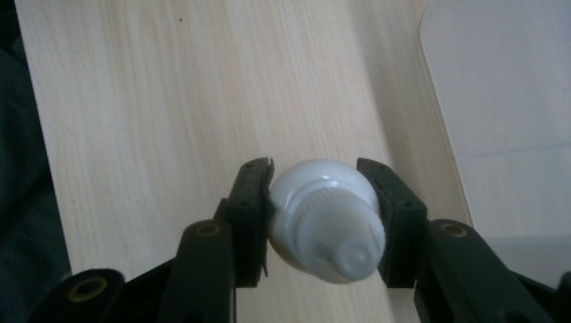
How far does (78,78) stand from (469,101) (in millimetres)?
214

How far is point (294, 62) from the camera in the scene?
0.160 m

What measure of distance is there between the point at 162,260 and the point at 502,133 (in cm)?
20.0

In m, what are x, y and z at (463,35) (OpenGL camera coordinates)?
(0.101, 0.071, -0.164)

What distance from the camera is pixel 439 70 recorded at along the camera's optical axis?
0.163 m

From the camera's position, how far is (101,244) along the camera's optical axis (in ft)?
0.504

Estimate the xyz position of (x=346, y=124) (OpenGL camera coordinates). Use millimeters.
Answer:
(34, 20, -161)

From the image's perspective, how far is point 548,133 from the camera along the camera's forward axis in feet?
0.540

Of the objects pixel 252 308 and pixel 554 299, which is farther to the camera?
pixel 252 308

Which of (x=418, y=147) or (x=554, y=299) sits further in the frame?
(x=418, y=147)

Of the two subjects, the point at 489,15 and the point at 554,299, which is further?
the point at 489,15

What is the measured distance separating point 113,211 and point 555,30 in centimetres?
26.5

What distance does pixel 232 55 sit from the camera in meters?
0.159

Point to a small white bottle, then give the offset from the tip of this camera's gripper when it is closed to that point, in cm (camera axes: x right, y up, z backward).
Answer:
(326,224), offset (0.1, -0.8, 4.3)

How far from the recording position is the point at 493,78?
0.164m

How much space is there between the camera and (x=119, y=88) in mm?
156

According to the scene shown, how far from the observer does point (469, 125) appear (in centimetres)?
16.3

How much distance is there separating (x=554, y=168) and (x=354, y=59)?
0.422 feet
